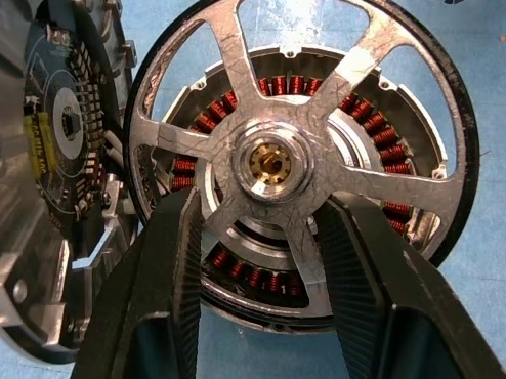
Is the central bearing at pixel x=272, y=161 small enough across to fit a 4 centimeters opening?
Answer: Yes.
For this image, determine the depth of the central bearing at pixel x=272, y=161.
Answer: 9 centimeters.
